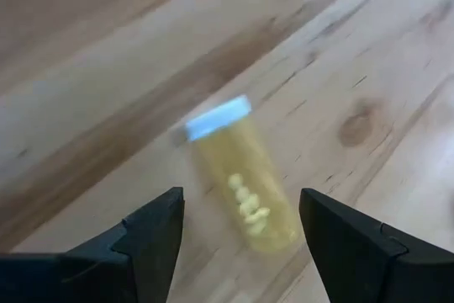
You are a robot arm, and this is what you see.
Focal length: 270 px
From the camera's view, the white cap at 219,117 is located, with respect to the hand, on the left.
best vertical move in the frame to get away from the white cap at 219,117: down
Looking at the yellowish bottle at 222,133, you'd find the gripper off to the right in this shot.
